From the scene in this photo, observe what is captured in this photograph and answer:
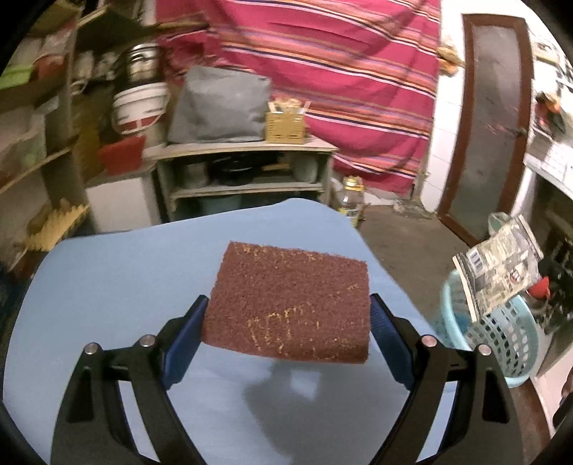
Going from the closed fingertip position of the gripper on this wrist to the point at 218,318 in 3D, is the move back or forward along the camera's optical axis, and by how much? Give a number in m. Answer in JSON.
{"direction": "back", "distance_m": 0.032}

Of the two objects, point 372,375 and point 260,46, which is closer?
point 372,375

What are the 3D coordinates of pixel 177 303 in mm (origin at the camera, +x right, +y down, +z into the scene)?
(-148, 93, 262)

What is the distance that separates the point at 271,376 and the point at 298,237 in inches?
9.86

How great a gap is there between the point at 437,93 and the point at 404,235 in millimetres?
1202

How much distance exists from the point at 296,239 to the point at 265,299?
0.286 m

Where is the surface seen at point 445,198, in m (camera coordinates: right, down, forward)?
(1.301, -0.299, 1.453)

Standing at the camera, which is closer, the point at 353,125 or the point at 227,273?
the point at 227,273

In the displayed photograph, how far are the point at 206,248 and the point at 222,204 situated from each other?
75.4cm

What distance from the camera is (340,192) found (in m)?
1.255

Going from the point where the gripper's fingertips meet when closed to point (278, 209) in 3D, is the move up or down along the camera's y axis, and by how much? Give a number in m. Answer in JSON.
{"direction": "up", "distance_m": 0.091}

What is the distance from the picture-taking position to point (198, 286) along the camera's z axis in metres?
0.290

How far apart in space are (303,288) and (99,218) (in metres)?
1.021

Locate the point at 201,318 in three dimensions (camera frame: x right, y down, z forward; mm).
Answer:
(-41, 40, 95)

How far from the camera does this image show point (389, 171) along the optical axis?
1443 mm

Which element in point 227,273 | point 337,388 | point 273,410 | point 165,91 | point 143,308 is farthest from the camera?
point 165,91

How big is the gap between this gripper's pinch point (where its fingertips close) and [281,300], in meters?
0.025

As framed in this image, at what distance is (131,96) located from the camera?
66.8 cm

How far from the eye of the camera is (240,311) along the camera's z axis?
102 millimetres

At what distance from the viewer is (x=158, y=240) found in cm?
36.3

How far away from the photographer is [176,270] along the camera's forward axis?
310mm

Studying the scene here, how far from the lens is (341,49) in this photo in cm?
90.3

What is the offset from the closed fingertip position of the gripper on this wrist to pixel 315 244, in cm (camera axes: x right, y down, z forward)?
(5.0, -1.8, 25.1)

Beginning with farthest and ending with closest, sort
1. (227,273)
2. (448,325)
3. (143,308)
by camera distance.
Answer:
(143,308) > (448,325) > (227,273)

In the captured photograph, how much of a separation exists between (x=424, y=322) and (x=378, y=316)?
8.86 inches

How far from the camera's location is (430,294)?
0.912 metres

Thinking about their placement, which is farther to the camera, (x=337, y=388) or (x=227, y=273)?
(x=337, y=388)
